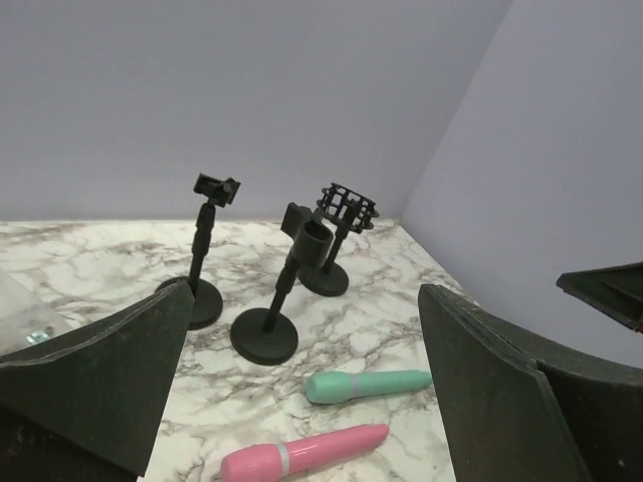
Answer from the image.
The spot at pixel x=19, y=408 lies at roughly 65 mm from the camera.
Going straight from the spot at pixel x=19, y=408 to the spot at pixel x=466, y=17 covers 1024 mm.
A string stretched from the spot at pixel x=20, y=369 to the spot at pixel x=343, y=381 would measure 531 mm.
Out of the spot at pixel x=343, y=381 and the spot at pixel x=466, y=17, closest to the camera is the spot at pixel x=343, y=381.
